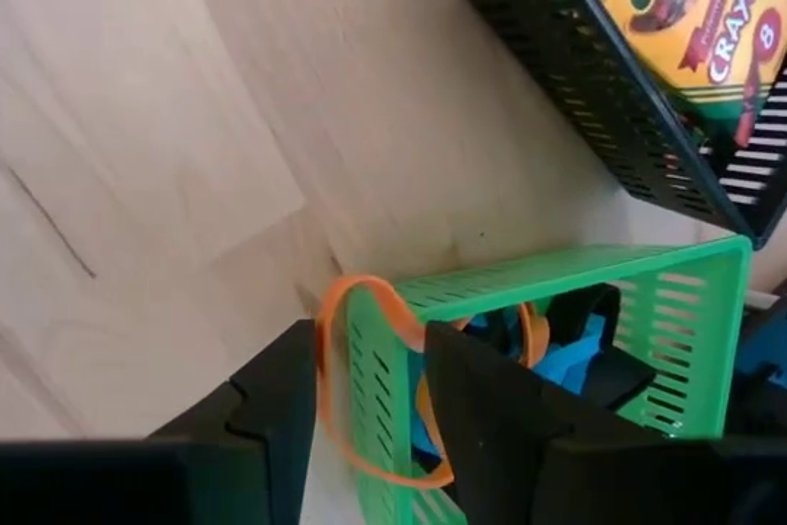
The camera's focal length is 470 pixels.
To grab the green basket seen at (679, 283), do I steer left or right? Right
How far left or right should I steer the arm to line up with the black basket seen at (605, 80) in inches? Right: 2.9 inches
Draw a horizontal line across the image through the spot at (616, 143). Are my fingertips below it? Yes
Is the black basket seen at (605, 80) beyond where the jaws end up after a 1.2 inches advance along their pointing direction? Yes
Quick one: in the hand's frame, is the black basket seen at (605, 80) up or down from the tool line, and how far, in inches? Up: 2.2 inches
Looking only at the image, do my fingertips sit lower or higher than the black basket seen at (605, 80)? Lower
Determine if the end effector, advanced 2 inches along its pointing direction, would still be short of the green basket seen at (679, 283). Yes
